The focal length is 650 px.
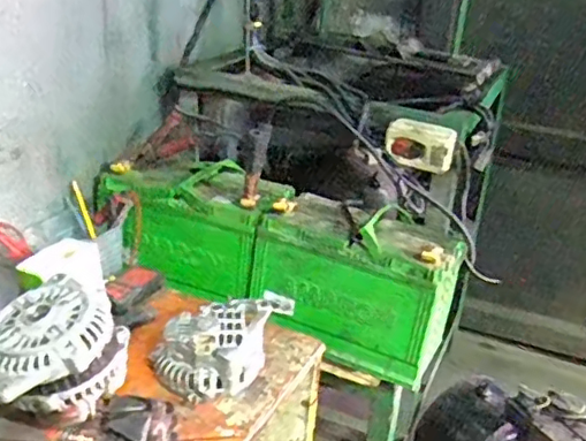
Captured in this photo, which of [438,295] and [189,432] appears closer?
[189,432]

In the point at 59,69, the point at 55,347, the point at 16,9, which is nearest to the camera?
the point at 55,347

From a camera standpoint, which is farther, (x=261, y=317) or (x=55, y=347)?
(x=261, y=317)

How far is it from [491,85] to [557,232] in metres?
0.54

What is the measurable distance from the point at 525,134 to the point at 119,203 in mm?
1073

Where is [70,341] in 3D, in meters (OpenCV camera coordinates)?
(-0.240, 0.131, 0.722)

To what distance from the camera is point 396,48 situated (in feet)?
4.18

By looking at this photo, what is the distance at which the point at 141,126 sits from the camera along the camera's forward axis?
1.25 metres

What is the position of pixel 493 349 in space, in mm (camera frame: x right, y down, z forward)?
(548, 352, 1757)

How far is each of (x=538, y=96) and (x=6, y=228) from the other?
1.18 meters

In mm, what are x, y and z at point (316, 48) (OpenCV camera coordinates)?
(49, -358, 1369)

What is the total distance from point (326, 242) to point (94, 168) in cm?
44.2

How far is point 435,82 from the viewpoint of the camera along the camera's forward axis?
126.5 cm

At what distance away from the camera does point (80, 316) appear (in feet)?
2.46

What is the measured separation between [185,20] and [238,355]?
73.8cm

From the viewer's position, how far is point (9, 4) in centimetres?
91.8

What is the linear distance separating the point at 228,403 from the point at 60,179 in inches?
19.12

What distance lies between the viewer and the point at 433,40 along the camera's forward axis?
63.45 inches

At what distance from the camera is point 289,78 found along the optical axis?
1.18 meters

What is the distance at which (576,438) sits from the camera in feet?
3.43

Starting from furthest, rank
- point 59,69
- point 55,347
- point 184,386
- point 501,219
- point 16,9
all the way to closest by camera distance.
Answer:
point 501,219 → point 59,69 → point 16,9 → point 184,386 → point 55,347

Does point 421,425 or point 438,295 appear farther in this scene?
point 421,425

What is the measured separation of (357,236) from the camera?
0.98 m
